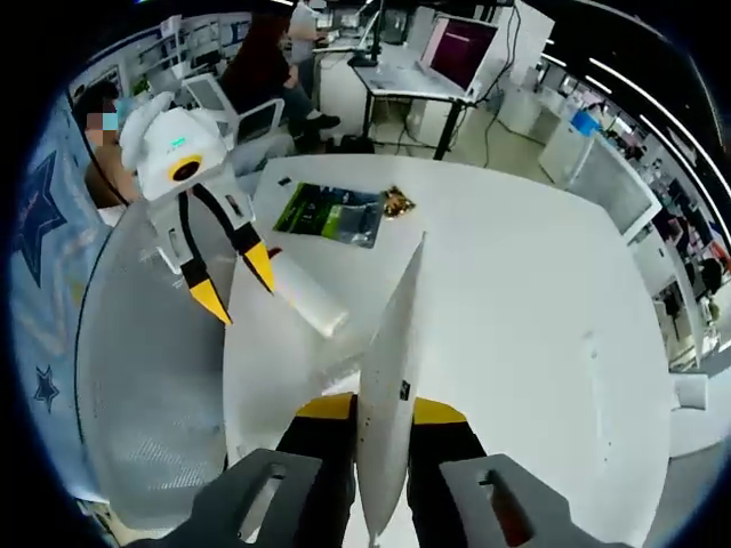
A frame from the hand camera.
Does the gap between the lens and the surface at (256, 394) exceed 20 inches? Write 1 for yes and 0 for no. 0
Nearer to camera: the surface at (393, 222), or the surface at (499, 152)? The surface at (393, 222)
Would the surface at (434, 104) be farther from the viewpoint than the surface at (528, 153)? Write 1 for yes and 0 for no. 0
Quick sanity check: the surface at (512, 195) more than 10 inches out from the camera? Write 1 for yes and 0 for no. 1
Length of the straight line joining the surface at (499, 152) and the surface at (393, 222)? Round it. 103 inches
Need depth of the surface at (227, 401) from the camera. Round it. 9 inches
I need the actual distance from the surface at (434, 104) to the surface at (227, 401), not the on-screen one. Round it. 79 inches
